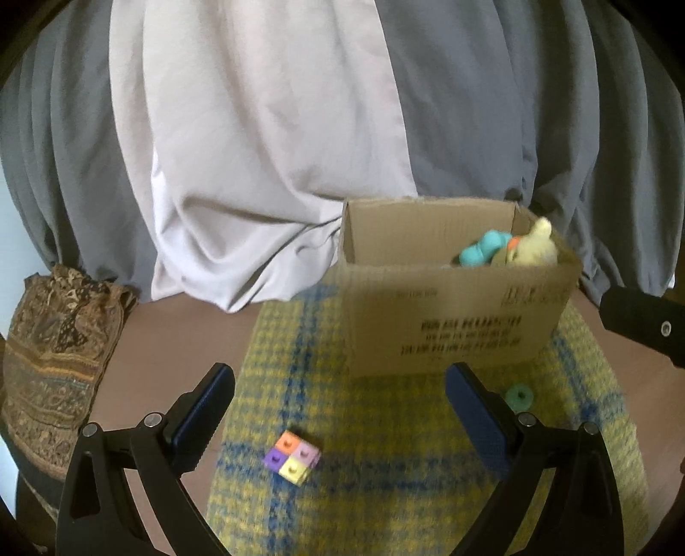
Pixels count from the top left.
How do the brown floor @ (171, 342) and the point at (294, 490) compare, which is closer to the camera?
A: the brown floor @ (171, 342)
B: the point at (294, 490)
B
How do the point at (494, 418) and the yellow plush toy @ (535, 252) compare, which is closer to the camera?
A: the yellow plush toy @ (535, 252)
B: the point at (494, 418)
B
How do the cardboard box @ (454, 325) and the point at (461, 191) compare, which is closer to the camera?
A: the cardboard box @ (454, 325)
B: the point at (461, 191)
A
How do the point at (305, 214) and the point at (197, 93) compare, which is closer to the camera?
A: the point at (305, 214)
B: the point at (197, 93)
B
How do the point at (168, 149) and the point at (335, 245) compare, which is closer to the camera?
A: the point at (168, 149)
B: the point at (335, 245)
A
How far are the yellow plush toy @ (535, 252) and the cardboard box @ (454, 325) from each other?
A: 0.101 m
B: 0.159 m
A
